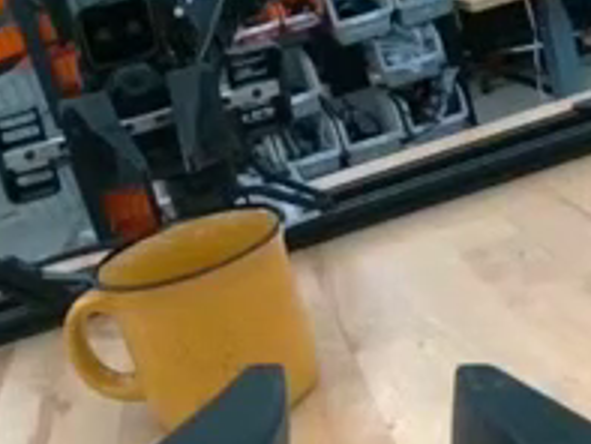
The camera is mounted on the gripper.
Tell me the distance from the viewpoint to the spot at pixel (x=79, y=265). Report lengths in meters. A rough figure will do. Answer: roughly 0.88 meters
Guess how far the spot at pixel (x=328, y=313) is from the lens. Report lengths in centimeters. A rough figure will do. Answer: roughly 63 centimeters
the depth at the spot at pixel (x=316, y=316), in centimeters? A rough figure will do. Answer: roughly 63 centimeters
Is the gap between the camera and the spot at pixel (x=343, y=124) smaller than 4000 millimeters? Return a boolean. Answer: true
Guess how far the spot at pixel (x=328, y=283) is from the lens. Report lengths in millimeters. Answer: roughly 678 millimeters
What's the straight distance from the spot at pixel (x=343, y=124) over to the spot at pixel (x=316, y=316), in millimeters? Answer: roughly 1800 millimeters
